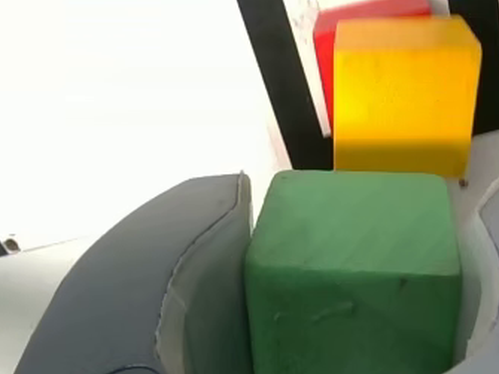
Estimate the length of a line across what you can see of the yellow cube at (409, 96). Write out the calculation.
Actual size ≈ 4.0 cm
Endpoints: (334, 96), (475, 96)
Size in pixels = 475 - 334 = 141 px
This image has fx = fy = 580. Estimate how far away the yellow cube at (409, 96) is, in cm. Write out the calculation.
Depth = focal length * actual size / size in pixels = 580 * 4.0 / 141 = 16.5 cm
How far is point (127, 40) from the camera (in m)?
0.251
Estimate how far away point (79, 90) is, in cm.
26.7
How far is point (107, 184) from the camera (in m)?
0.291
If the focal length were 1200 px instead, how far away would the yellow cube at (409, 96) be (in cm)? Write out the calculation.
Depth = focal length * actual size / size in pixels = 1200 * 4.0 / 141 = 34.0 cm
